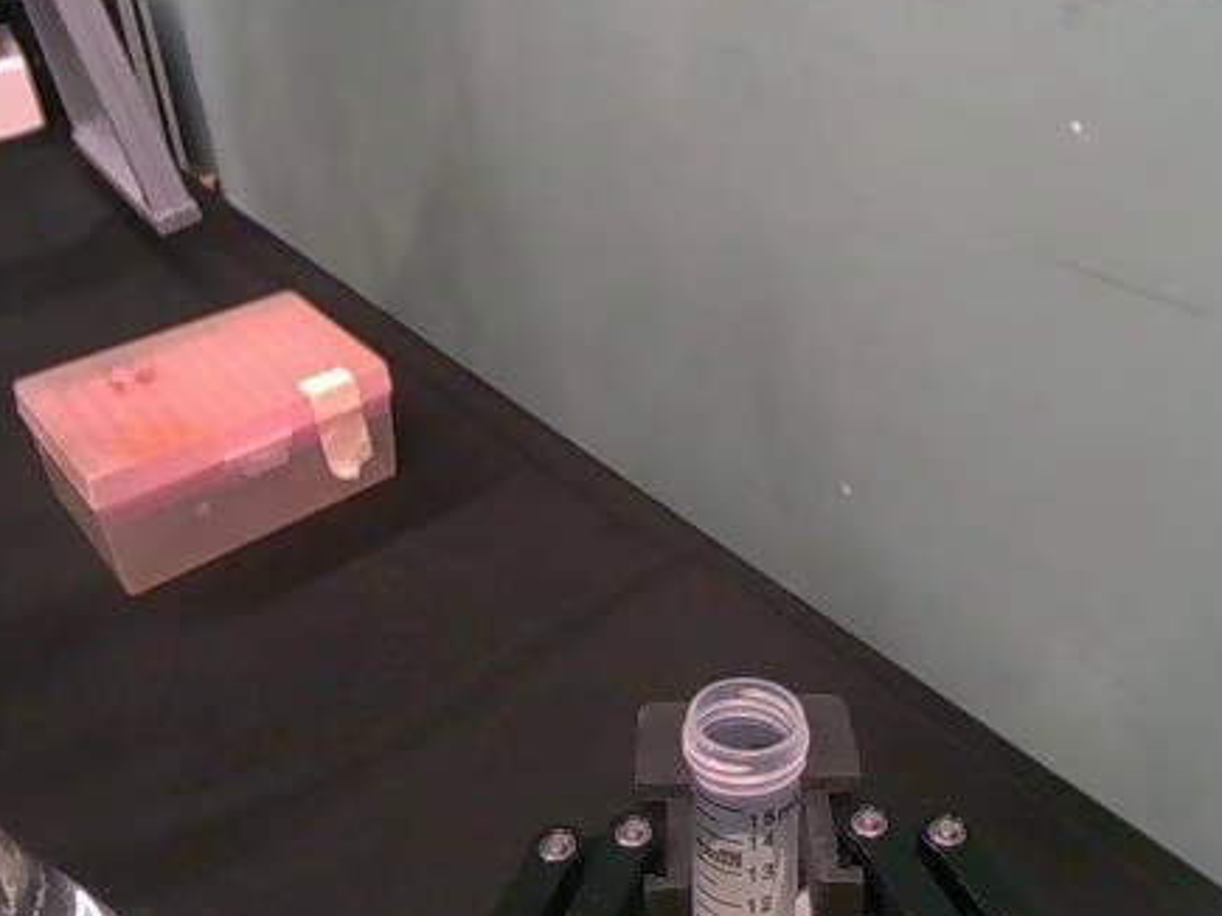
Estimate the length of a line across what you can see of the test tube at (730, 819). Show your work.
True size ≈ 1.3 cm
Edge pixels: (695, 819), (796, 819)
Apparent size = 796 - 695 = 101 px
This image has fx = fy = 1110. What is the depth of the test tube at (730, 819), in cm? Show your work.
Distance from the camera = focal length · true size / apparent size = 1110 · 1.3 / 101 = 14.3 cm
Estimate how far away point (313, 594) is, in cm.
40.5
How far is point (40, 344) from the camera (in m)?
0.53
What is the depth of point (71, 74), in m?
0.68
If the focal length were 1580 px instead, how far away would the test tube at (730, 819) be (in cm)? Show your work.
Distance from the camera = focal length · true size / apparent size = 1580 · 1.3 / 101 = 20.3 cm
